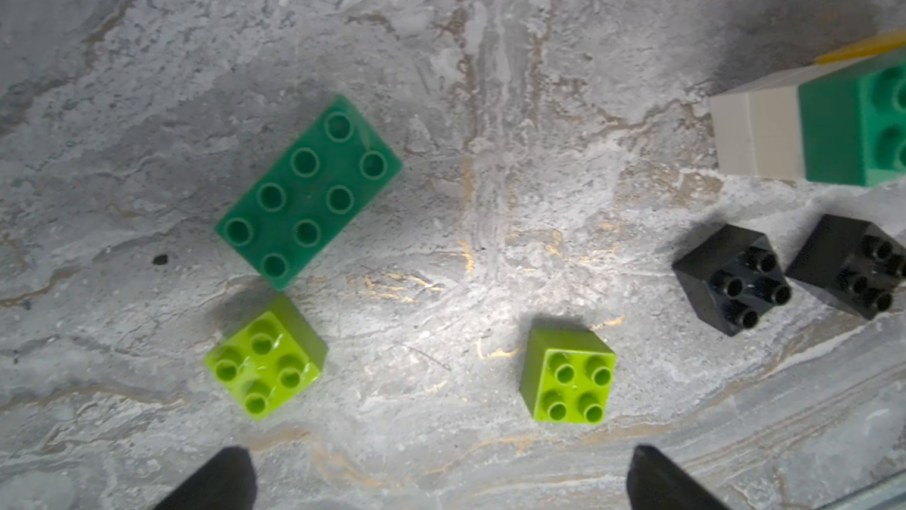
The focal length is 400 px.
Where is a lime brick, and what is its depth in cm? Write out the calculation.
Location: (268, 361)
Opposite edges: (243, 328), (296, 392)
Size in the image = √((296 - 243)² + (392 - 328)²) = 83 px
Actual size ≈ 3.0 cm
Depth = focal length × actual size / size in the image = 400 × 3.0 / 83 = 14.5 cm
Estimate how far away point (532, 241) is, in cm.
17.3
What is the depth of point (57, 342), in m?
0.160
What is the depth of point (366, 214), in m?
0.163
